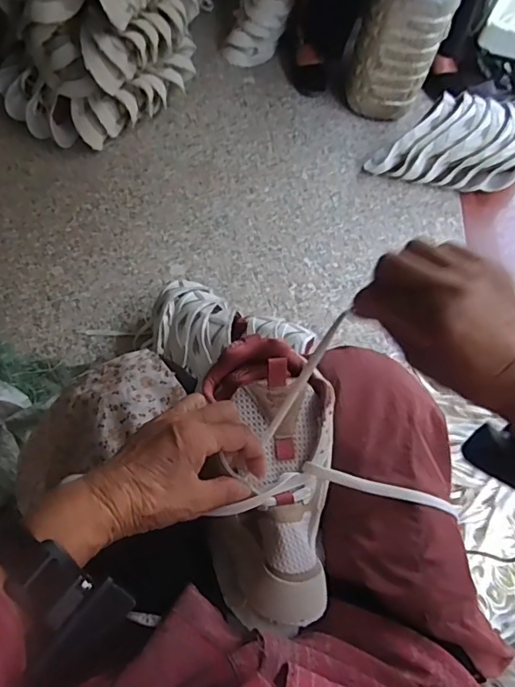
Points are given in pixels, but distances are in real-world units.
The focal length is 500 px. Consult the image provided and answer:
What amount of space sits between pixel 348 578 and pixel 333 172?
41.94 inches

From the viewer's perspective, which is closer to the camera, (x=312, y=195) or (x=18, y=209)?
(x=18, y=209)

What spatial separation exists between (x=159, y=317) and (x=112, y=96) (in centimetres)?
60.0

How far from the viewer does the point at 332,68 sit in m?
1.44

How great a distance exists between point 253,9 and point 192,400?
141.5cm

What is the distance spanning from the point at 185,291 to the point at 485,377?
2.097 ft

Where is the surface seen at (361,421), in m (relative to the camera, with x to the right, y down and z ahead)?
(0.089, 0.071, 0.454)

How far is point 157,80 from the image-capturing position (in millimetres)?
1212

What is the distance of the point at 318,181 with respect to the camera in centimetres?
125.9

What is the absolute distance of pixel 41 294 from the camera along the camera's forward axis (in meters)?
0.98

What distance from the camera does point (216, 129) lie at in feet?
4.32

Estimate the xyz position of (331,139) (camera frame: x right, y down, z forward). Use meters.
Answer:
(0.177, -0.513, 1.344)

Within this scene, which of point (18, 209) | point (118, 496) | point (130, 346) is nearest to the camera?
point (118, 496)

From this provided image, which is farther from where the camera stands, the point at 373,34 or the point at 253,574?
the point at 373,34

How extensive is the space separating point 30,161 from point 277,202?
603 mm

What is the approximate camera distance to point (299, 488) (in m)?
0.40

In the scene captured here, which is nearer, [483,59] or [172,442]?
[172,442]

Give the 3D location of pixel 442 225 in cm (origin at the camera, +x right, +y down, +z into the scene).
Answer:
(41.2, -26.5, 122.9)

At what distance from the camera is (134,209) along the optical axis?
1.14 metres

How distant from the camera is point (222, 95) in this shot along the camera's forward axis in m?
1.40

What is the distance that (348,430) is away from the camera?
450 mm

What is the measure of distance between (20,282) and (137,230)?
282mm

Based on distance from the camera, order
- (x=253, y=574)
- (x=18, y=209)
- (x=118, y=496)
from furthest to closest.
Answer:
(x=18, y=209), (x=253, y=574), (x=118, y=496)
